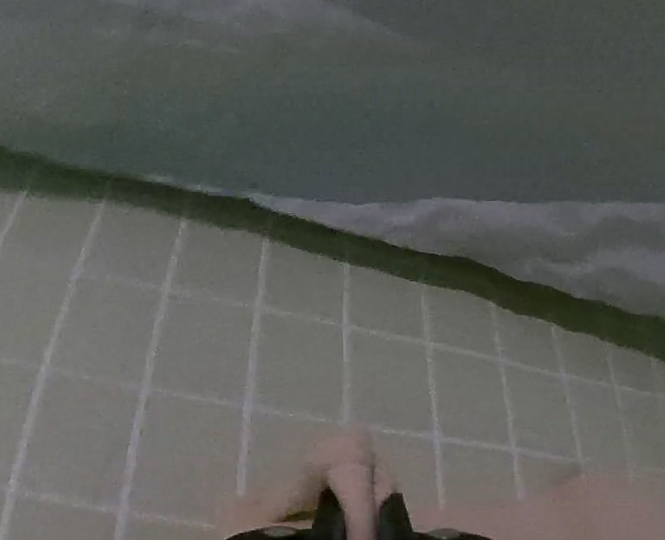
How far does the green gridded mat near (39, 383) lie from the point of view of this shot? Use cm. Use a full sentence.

The camera sees the green gridded mat near (39, 383) at a depth of 21.8 cm.

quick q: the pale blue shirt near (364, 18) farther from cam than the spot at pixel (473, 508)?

No.

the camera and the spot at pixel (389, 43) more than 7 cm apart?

Yes.

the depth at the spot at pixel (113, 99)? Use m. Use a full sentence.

The spot at pixel (113, 99) sits 0.197 m from the camera.

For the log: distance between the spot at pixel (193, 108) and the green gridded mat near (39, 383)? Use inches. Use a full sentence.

The distance of the spot at pixel (193, 108) from the green gridded mat near (39, 383) is about 4.8 in.

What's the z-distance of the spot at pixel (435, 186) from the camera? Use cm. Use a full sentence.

From where the picture was taken, the spot at pixel (435, 186) is about 20.7 cm away.

